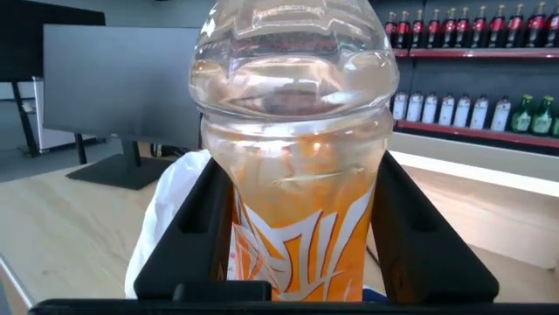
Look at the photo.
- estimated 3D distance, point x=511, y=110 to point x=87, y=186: 81.9in
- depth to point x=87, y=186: 28.4in
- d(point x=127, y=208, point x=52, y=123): 19.8in
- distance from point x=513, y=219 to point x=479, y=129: 58.3in
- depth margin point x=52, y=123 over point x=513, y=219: 16.4in
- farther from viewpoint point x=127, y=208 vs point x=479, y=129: point x=479, y=129
